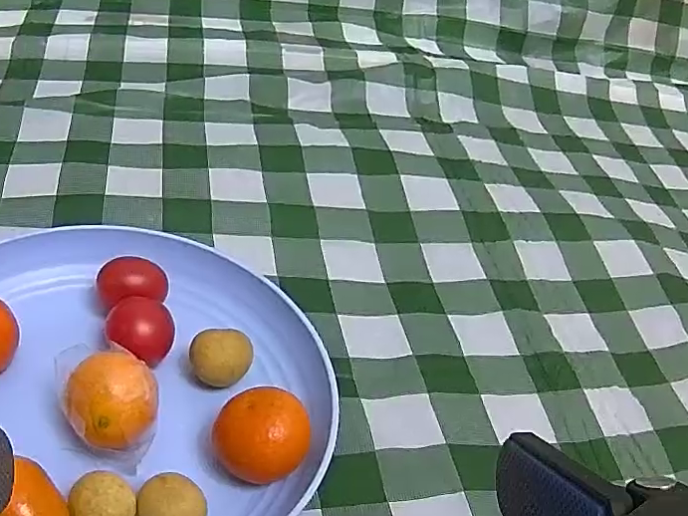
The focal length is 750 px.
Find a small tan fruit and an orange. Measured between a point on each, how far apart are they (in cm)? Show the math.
Small tan fruit: at (170, 502), depth ≈ 25.9 cm
Orange: at (264, 429), depth ≈ 27.8 cm
Difference in the image plane ≈ 4.1 cm
Depth difference = 27.8 − 25.9 = 1.9 cm
Straight-line distance = √(difference in the image plane² + depth difference²) = √(4.1² + 1.9²) = 4.5 cm
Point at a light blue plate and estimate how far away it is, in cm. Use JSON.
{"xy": [43, 272], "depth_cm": 36.2}
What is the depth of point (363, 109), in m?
0.545
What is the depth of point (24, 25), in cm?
57.7
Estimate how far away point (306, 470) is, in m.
0.278
